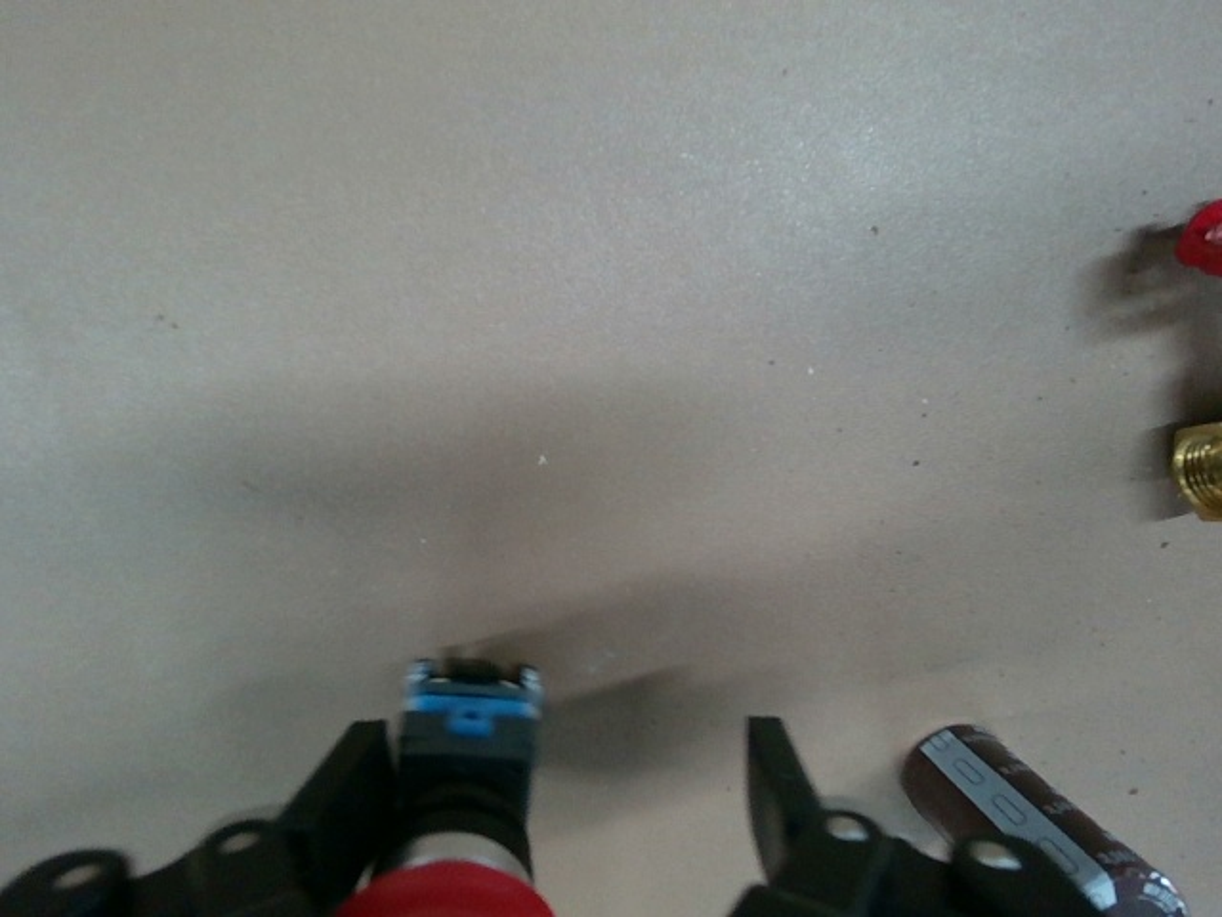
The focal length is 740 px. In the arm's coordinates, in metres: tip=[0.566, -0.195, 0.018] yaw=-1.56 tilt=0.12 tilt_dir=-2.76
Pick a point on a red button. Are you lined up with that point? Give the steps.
Red button: at (455, 843)
Spot straight below the gripper: (572, 689)
Error right in the image ≈ -0.019 m
Error up in the image ≈ 0.003 m
Image right, in the arm's axes = (cos(yaw), sin(yaw)) = (cos(-1.56), sin(-1.56)) = (0.011, -1.000)
Image up, in the arm's axes = (-sin(yaw), cos(yaw)) = (1.000, 0.011)
Move = error right × image right + error up × image up = -0.019 × (0.011, -1.000) + 0.003 × (1.000, 0.011) = (0.003, 0.019) m
Goal = tip + move = (0.566, -0.195) + (0.003, 0.019) = (0.569, -0.176) m
Distance to move = √(0.003² + 0.019²) = 0.019 m
Lined up (within 0.02 m)? 0.019 < 0.02, so yes
